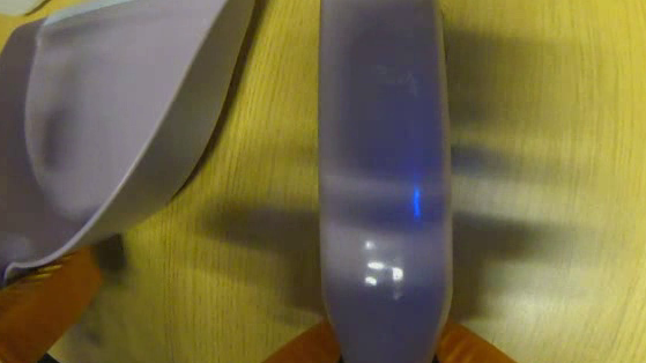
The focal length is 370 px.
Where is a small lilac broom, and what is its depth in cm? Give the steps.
Pixel: (383, 132)
Edges: (321, 260), (452, 257)
Span in pixels = √((452 - 321)² + (260 - 257)²) = 131 px
Actual span ≈ 3.3 cm
Depth = focal length · actual span / span in pixels = 370 · 3.3 / 131 = 9.3 cm
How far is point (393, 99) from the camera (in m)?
0.09
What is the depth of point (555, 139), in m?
0.12
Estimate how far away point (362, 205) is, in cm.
8.7
